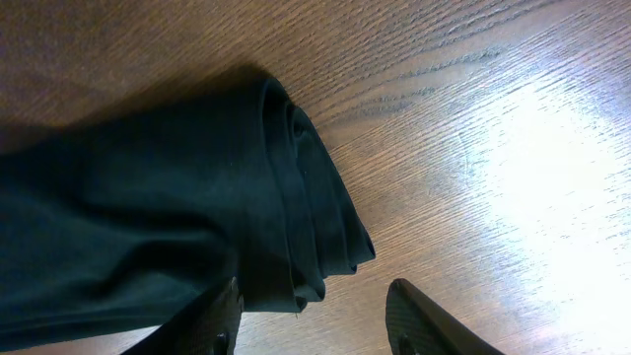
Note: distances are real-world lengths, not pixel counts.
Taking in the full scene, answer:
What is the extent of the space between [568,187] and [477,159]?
0.063m

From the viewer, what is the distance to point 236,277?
0.190m

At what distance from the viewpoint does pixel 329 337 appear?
26.3cm

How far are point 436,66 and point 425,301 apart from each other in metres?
0.126

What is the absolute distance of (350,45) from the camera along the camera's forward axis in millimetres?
158

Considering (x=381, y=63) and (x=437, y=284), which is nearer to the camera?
(x=381, y=63)

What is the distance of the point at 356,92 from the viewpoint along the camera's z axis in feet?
0.553

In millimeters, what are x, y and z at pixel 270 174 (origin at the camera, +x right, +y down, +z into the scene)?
(-21, -1, 162)

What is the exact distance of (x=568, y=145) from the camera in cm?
18.0

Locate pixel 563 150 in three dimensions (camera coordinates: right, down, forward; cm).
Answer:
(14.4, -1.5, 18.2)

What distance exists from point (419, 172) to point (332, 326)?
14.8cm

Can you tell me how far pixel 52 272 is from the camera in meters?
0.198

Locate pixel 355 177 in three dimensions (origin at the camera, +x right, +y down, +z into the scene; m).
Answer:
(0.026, 0.001, 0.193)

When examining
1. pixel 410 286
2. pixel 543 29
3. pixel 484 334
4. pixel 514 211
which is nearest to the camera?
pixel 410 286

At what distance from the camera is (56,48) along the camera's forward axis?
0.160 meters

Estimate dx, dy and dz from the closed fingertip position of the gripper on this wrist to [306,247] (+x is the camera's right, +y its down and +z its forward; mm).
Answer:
(-4, 8, 101)

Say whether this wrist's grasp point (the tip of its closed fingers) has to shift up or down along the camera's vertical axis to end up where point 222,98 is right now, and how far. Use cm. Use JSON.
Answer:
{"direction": "up", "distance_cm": 7.2}

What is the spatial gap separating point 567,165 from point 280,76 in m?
0.174

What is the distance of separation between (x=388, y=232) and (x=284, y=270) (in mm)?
72

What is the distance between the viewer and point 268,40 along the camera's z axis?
0.516ft

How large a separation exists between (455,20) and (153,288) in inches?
8.84

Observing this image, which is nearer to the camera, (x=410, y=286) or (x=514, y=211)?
(x=410, y=286)

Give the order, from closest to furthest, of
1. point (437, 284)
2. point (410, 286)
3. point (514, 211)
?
point (410, 286) < point (514, 211) < point (437, 284)

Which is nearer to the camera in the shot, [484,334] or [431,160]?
[431,160]

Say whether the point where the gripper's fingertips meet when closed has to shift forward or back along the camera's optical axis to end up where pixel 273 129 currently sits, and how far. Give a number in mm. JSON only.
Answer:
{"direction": "forward", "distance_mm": 57}

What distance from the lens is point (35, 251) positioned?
18.9 cm

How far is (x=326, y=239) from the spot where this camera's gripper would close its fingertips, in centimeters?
10.1
